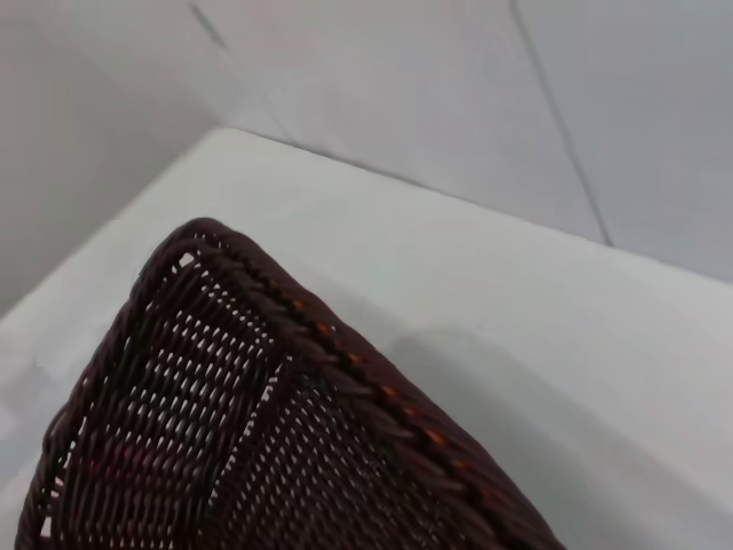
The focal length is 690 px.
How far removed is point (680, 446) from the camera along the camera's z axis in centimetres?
33.0

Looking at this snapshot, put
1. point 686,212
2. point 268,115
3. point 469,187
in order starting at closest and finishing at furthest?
1. point 686,212
2. point 469,187
3. point 268,115

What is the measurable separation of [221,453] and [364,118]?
0.261 meters

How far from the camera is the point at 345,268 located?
0.538 meters

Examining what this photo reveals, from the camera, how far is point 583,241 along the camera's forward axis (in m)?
0.433

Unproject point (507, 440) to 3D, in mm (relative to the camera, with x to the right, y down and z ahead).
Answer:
(72, 88, 373)

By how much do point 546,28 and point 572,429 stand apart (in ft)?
0.645

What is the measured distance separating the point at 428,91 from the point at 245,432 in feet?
0.773

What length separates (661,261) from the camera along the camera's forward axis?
0.392 metres

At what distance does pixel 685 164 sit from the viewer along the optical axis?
314mm

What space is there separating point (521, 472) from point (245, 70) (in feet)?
1.413

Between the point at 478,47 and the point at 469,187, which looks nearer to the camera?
the point at 478,47

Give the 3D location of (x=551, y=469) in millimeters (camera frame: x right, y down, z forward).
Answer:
(89, 97, 352)

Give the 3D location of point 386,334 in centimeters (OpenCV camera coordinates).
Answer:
(0.8, 3.9, 46.8)

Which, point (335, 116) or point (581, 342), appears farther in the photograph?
point (335, 116)

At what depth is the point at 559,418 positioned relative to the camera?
366 millimetres

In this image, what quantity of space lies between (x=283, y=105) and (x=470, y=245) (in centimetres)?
24.5

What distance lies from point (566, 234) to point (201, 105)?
1.726 feet

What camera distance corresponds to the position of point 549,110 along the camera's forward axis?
35.3cm

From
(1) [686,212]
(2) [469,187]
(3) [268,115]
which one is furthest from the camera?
(3) [268,115]

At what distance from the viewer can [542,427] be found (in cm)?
36.8

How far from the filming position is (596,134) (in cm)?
34.3

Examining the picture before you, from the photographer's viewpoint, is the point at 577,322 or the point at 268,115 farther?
the point at 268,115
